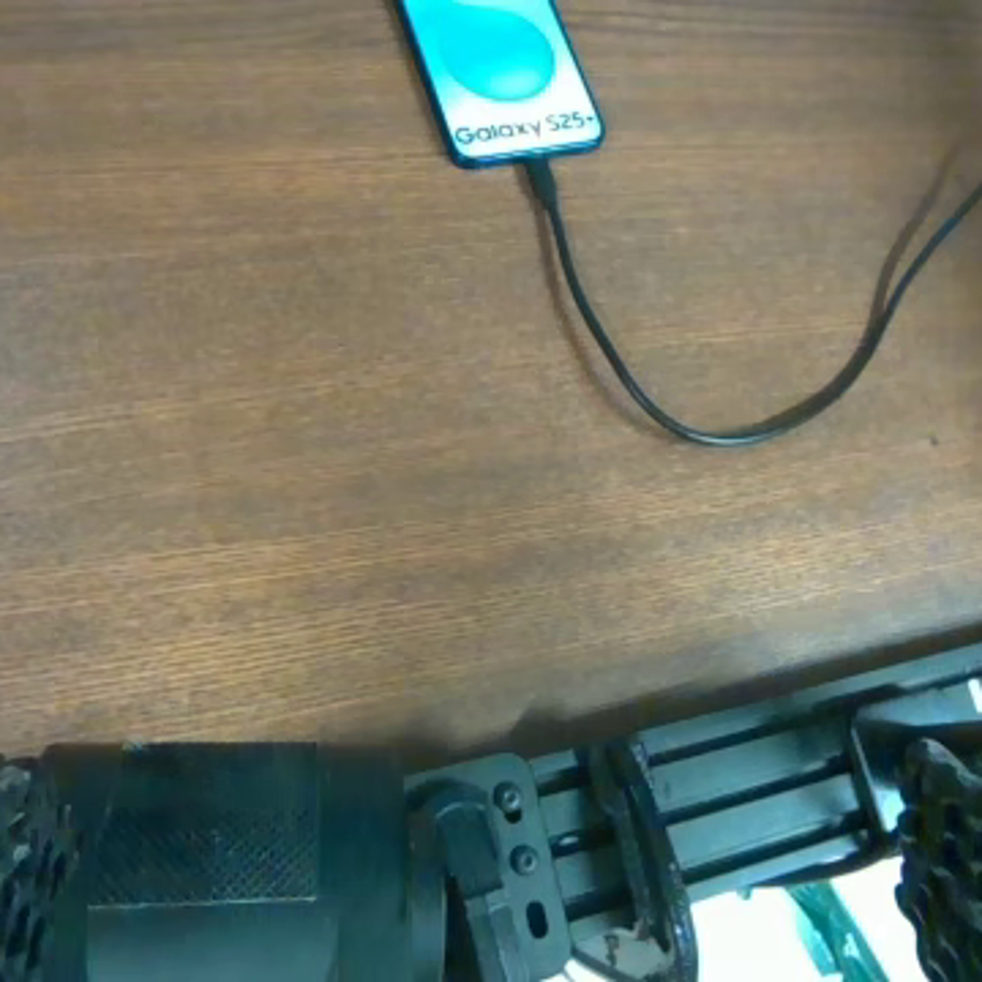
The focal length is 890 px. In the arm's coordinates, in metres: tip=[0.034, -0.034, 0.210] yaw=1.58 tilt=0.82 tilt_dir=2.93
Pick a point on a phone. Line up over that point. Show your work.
Phone: at (511, 99)
Going straight down, the gripper lands at: (337, 802)
Gap right in the picture ≈ 0.057 m
Gap up in the picture ≈ 0.302 m
Picture right, in the arm's axes = (cos(yaw), sin(yaw)) = (cos(1.58), sin(1.58)) = (-0.009, 1.000)
Picture up, in the arm's axes = (-sin(yaw), cos(yaw)) = (-1.000, -0.009)
Move = gap right × picture right + gap up × picture up = 0.057 × (-0.009, 1.000) + 0.302 × (-1.000, -0.009) = (-0.303, 0.054) m
Target = tip + move = (0.034, -0.034) + (-0.303, 0.054) = (-0.269, 0.020) m
Length of the move = √((-0.303)² + 0.054²) = 0.308 m
Lined up to begin with (within 0.02 m)? 0.308 ≥ 0.02, so no
